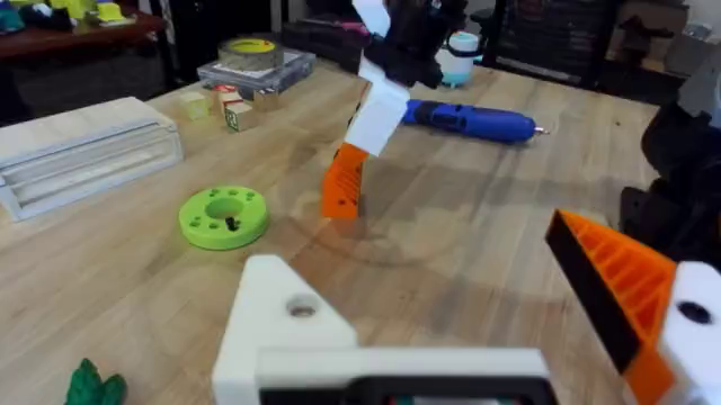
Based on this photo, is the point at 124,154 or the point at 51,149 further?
the point at 124,154

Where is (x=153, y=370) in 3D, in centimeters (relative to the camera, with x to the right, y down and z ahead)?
(-14.8, 12.0, 29.8)

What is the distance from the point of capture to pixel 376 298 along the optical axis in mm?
366

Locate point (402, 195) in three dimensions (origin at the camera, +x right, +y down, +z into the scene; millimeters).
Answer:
(55, -14, 498)

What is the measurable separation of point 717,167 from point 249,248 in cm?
42.3

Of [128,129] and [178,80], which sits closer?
[128,129]

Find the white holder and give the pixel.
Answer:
[295, 329]

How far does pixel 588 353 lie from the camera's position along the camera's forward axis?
1.100ft

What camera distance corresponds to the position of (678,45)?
60.10 inches

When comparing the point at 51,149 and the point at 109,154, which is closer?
the point at 51,149

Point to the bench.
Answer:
(484, 224)

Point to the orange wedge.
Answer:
(343, 182)

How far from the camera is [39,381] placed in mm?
286

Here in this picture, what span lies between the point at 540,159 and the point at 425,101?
19.2cm

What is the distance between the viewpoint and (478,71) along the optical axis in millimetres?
900

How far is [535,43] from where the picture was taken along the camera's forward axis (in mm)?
1620

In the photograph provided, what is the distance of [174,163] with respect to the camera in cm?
51.4

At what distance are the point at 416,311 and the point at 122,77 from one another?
10.408ft

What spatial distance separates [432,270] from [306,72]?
1.744 ft

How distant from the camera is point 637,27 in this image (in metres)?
1.598
